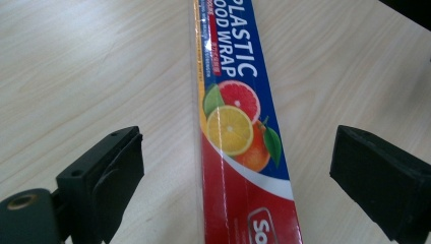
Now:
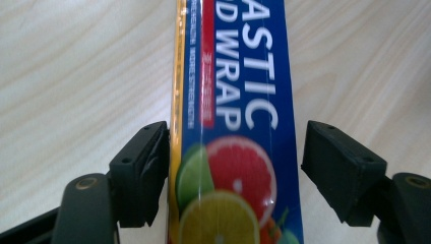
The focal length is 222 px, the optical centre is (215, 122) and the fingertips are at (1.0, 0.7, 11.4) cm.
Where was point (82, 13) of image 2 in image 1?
[135, 62]
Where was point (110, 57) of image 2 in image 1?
[153, 88]
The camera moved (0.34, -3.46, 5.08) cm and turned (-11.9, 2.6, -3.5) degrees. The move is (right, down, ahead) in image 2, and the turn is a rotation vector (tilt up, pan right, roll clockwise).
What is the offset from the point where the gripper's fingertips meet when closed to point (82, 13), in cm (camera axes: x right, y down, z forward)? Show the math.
Same point in image 1: (135, 62)
Lens distortion: small
With the camera's turn undone = (135, 62) rotated by (11.9, -2.6, 3.5) degrees = (122, 1)
Disparity in x = 122 - 82 = 40 px
Pixels from centre = 122 - 215 = -93 px
Depth = (focal length × move right - pixels from centre × move ahead) / disparity = (222 × 0.34 - (-93) × 5.08) / 40 = (75.48 - (-472.44)) / 40 = 547.92 / 40 = 13.7 cm
Right of the camera = (x - centre x) × depth / focal length = (82 - 215) × 13.7 / 222 = -8.2 cm
Down from the camera = (y - centre y) × depth / focal length = (13 - 122) × 13.7 / 222 = -6.7 cm
Offset = (right, down, depth) - fingertips = (-8.2, -6.7, 13.7) - (1.0, 0.7, 11.4) = (-9.2, -7.4, 2.3) cm
Is that point where the fingertips would close? no
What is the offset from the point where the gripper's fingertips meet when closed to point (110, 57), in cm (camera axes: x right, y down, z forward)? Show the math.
Same point in image 1: (153, 88)
Lens distortion: small
With the camera's turn undone = (153, 88) rotated by (11.9, -2.6, 3.5) degrees = (142, 33)
Disparity in x = 142 - 110 = 32 px
Pixels from centre = 142 - 215 = -73 px
Depth = (focal length × move right - pixels from centre × move ahead) / disparity = (222 × 0.34 - (-73) × 5.08) / 32 = (75.48 - (-370.84)) / 32 = 446.32 / 32 = 13.9 cm
Right of the camera = (x - centre x) × depth / focal length = (110 - 215) × 13.9 / 222 = -6.6 cm
Down from the camera = (y - centre y) × depth / focal length = (57 - 122) × 13.9 / 222 = -4.1 cm
Offset = (right, down, depth) - fingertips = (-6.6, -4.1, 13.9) - (1.0, 0.7, 11.4) = (-7.6, -4.8, 2.5) cm
Is that point where the fingertips would close? no
